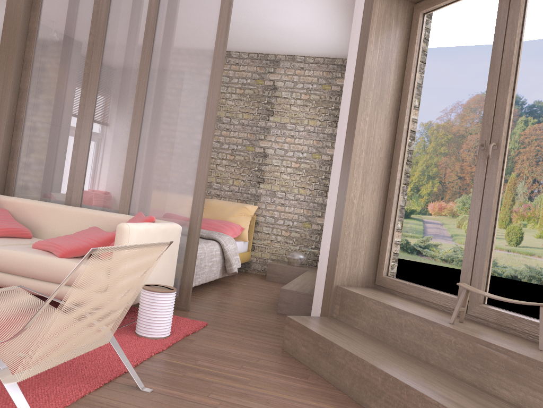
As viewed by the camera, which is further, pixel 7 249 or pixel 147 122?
pixel 147 122

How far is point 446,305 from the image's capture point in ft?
10.0

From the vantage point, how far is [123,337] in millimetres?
3084

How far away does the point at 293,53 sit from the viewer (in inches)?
269

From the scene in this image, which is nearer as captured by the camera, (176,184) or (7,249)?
(7,249)

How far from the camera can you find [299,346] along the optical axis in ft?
10.4

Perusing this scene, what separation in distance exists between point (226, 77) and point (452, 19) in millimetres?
4275

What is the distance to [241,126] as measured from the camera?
7028mm

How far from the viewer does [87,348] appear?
217 centimetres

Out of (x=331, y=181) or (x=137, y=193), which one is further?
(x=137, y=193)

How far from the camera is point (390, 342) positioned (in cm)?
299

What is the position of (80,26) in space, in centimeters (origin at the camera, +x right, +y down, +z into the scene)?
(-185, -172, 457)

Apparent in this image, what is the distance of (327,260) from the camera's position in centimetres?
372

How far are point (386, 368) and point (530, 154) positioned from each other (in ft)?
4.81

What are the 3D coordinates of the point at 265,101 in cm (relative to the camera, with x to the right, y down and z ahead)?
(-8, -151, 695)

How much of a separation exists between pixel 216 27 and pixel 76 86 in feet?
4.99

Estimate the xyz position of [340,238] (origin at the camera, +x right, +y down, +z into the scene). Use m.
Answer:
(0.52, 0.26, 3.56)

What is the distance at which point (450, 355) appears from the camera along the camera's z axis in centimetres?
256

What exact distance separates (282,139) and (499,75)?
4.13m

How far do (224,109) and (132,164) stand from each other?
10.1 ft

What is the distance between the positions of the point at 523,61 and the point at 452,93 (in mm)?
529

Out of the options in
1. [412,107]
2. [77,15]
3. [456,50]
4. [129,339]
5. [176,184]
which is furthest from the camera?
[77,15]

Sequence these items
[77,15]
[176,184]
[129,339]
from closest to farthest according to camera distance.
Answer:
[129,339]
[176,184]
[77,15]
